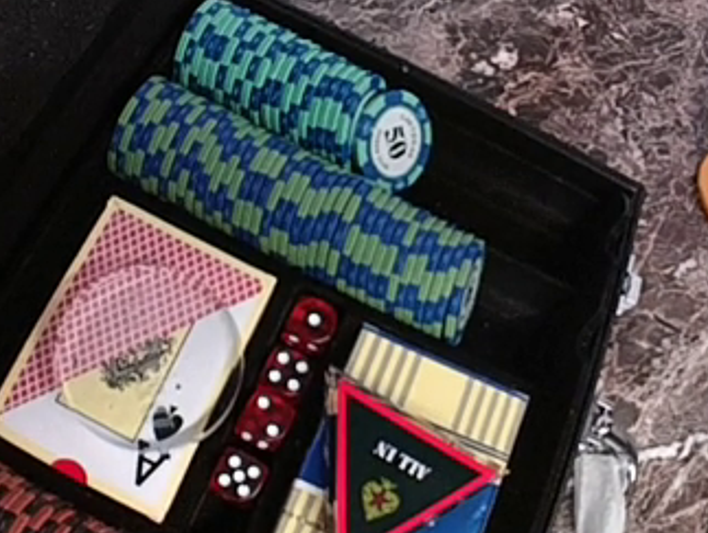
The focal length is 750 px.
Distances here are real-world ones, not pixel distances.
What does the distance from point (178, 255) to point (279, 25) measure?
103 mm

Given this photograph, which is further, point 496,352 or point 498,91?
point 498,91

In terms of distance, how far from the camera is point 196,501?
0.233m

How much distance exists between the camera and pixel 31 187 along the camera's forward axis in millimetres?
233

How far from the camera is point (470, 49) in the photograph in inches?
13.45

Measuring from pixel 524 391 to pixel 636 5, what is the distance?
9.53 inches

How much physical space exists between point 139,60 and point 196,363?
0.109 metres

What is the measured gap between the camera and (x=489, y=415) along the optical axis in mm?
257

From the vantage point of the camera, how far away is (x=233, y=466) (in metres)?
0.237

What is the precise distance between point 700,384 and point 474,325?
0.116m

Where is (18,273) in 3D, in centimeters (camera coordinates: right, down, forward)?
(-10.9, 0.4, 22.9)

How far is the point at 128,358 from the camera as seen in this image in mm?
233

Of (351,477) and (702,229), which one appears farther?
(702,229)

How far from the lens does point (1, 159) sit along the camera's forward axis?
23.1cm

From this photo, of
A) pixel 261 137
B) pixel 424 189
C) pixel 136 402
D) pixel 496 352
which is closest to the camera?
pixel 136 402

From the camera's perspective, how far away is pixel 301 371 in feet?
0.829

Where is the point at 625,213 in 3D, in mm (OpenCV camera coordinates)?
(108, -20, 286)

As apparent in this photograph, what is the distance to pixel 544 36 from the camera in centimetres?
35.6

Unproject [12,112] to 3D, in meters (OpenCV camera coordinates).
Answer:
(-0.114, -0.048, 0.229)

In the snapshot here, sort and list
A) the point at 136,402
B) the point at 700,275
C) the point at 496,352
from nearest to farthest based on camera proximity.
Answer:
the point at 136,402 < the point at 496,352 < the point at 700,275

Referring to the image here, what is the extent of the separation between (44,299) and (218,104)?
0.094 metres

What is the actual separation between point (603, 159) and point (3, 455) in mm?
280

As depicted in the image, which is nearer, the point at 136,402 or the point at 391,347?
the point at 136,402
